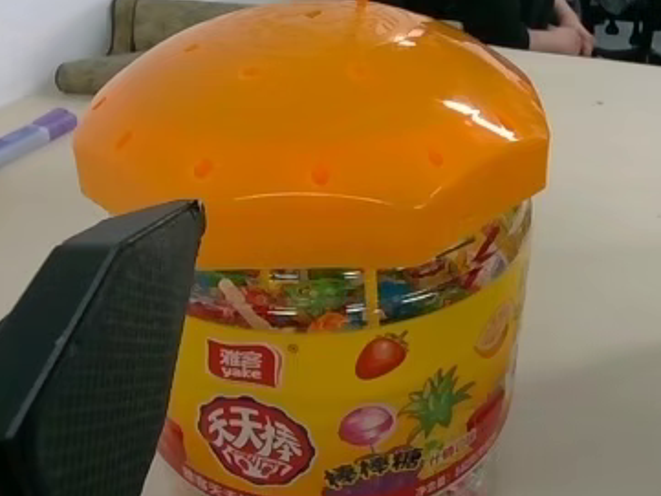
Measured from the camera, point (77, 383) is 6.8 cm away.
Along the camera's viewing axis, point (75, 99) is 73.8 cm out.
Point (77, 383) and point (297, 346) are 11.7 cm apart.
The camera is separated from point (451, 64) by 19.1 cm.
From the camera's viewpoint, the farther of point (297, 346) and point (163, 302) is point (297, 346).
